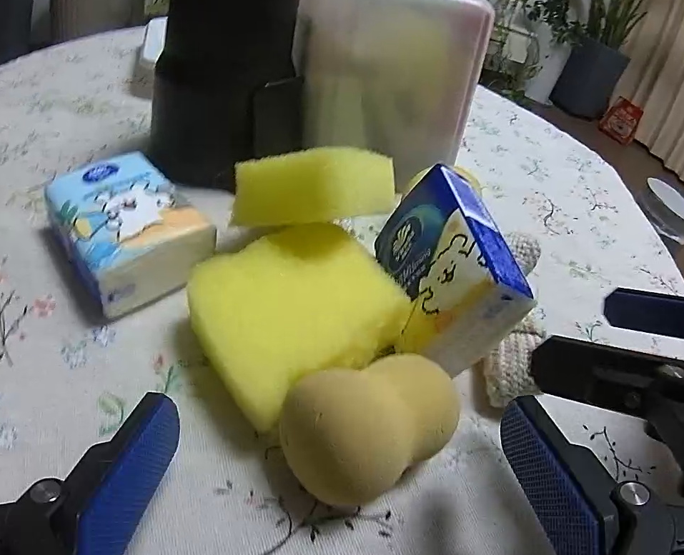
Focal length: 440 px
What distance is there between the surface at (259,390) and the surface at (78,438) in mm? Leave out the unit.
Answer: 63
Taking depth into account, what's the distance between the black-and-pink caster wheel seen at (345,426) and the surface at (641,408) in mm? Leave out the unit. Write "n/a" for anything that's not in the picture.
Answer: n/a
Find the tan sponge. Give the pixel, then the depth in mm. Write "n/a" for anything that's not in the picture.
Answer: (370,428), 101 mm
